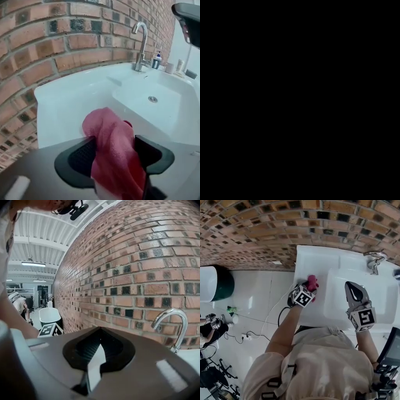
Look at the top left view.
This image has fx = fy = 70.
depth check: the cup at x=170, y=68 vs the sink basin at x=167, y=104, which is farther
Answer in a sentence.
For the cup at x=170, y=68 versus the sink basin at x=167, y=104, the deeper object is the cup.
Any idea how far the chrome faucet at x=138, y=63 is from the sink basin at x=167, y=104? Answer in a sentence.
The real-world distance between the chrome faucet at x=138, y=63 and the sink basin at x=167, y=104 is approximately 30.5 cm.
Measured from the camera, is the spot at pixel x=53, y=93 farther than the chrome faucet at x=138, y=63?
Nope.
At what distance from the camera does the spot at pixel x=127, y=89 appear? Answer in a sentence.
The z-distance from the camera to the spot at pixel x=127, y=89 is 29.0 cm.
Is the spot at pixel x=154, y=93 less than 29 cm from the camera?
Nope.
